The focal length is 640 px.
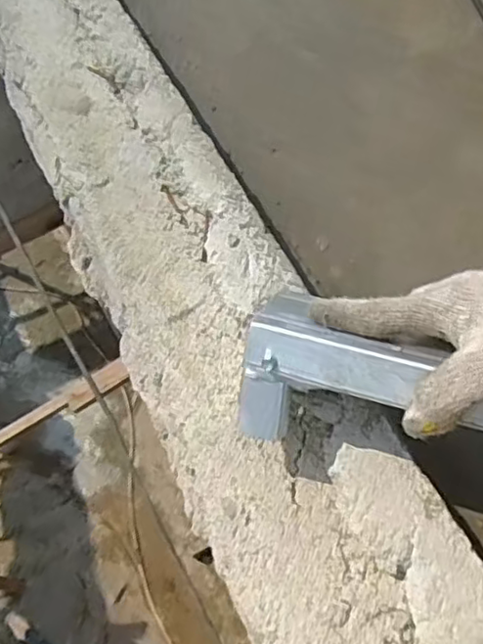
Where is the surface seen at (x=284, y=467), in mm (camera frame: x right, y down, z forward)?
(32, 106, 493)

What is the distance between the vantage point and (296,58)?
749 mm

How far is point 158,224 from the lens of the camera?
58.8cm

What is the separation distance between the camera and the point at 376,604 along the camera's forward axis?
455 millimetres

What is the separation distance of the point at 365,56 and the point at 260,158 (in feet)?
0.656

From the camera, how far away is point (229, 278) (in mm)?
542

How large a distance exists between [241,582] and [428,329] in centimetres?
22.5

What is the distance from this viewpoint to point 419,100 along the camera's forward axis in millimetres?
692

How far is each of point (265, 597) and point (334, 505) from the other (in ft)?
0.254

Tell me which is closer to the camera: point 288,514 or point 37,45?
point 288,514

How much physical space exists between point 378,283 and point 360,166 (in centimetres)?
13.3

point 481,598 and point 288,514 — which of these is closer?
point 481,598

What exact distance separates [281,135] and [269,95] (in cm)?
6.6

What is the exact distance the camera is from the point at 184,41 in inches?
29.91

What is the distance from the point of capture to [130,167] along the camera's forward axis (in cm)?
61.2

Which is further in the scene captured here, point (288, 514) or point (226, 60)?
point (226, 60)

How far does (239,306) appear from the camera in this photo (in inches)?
20.97

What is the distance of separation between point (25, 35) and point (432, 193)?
481mm

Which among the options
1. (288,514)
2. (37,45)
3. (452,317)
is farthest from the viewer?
(37,45)

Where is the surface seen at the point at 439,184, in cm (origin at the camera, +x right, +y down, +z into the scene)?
(20.5, -14.3, 65.1)

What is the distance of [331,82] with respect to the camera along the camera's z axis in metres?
0.723

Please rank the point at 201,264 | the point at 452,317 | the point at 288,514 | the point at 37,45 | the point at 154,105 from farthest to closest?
the point at 37,45 > the point at 154,105 > the point at 201,264 > the point at 288,514 > the point at 452,317

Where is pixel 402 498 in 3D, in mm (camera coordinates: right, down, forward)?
(111, 120, 459)
